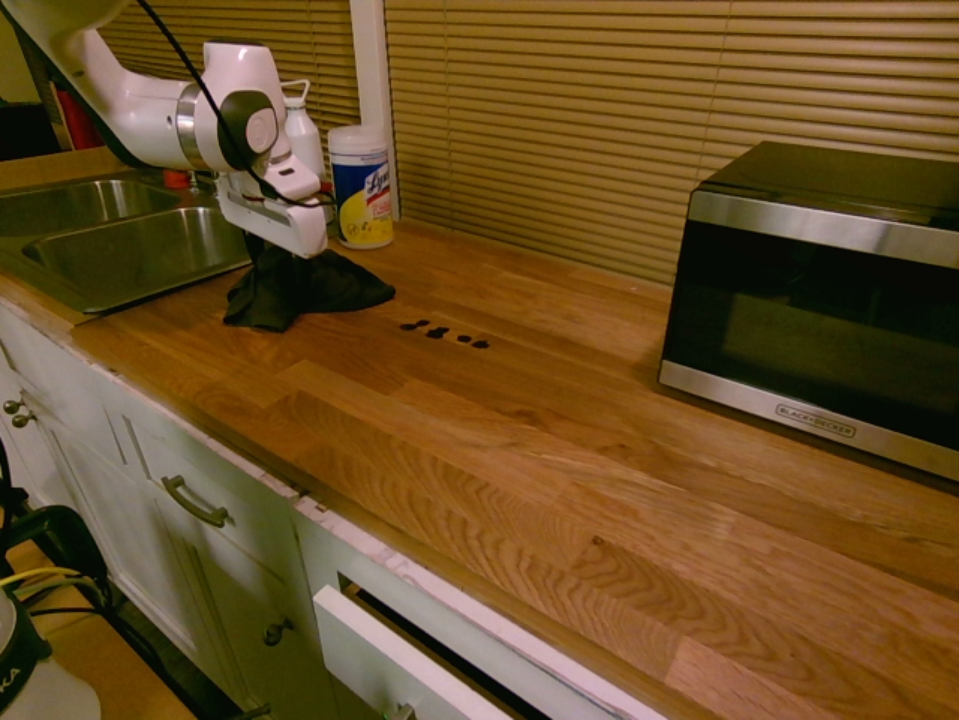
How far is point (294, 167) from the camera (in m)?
0.77
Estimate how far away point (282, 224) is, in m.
0.79
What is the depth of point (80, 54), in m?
0.56
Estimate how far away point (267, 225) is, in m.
0.82
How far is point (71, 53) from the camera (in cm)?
54.7
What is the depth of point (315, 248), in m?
0.79
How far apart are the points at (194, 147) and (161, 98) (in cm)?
5.9
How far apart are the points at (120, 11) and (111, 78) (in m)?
0.15
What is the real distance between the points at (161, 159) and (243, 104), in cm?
11.7
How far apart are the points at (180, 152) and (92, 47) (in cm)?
11.7
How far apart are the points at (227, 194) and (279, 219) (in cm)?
11.6
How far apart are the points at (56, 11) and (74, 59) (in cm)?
9.9
